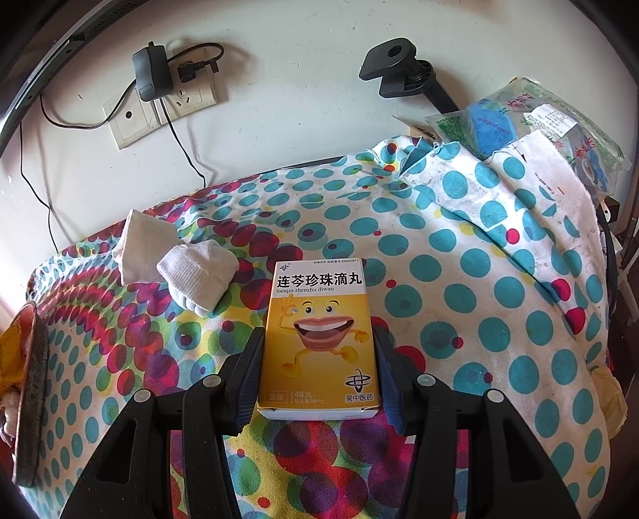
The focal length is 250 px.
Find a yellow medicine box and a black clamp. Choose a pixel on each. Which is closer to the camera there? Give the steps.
Yellow medicine box: pixel (318, 359), depth ~ 10.1 cm
Black clamp: pixel (404, 76), depth ~ 21.0 cm
Comparison: 10.1 < 21.0
Answer: yellow medicine box
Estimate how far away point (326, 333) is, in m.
0.109
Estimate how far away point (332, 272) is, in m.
0.132
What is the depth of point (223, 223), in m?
0.245
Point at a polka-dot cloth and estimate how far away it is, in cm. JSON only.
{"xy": [489, 302], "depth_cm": 13.6}
